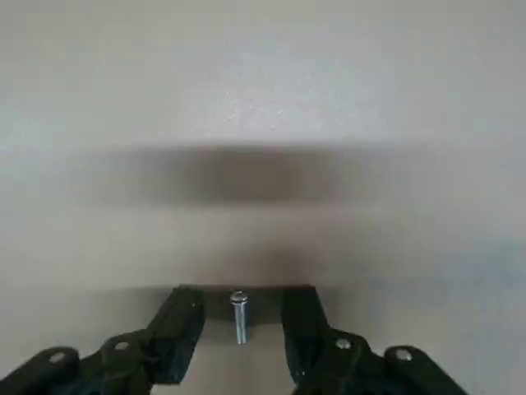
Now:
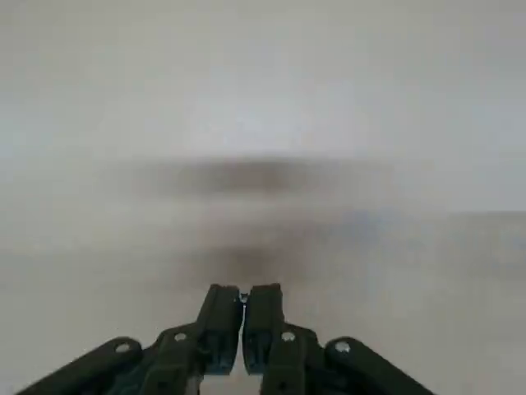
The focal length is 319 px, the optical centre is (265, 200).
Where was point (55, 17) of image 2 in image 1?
out of view
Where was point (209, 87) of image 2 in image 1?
[256, 25]
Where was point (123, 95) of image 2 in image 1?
[101, 44]
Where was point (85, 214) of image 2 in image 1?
[42, 254]
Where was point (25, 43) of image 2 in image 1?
out of view
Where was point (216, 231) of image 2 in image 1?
[266, 283]
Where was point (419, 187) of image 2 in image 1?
out of view
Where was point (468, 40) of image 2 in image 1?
out of view
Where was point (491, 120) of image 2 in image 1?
out of view
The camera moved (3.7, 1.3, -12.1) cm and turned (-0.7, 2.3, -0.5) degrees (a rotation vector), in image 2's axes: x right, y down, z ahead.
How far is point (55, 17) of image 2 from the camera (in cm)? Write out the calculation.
Same point in image 1: out of view, so can't triangulate
Depth ≈ 25.2 cm
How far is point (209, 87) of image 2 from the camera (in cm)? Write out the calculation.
Same point in image 1: (256, 25)
Lens distortion: small
Without the rotation = (256, 25) rotated by (0.7, -2.3, 0.5) degrees = (245, 19)
Disparity in y = 19 − 87 = -68 px
Pixels from centre = 19 − 200 = -181 px
Depth = (focal length × move down − pixels from centre × move ahead) / disparity = (319 × 1.3 − (-181) × (-12.1)) / (-68) = (414.7 − 2190.1) / (-68) = -1775.4 / (-68) = 26.1 cm
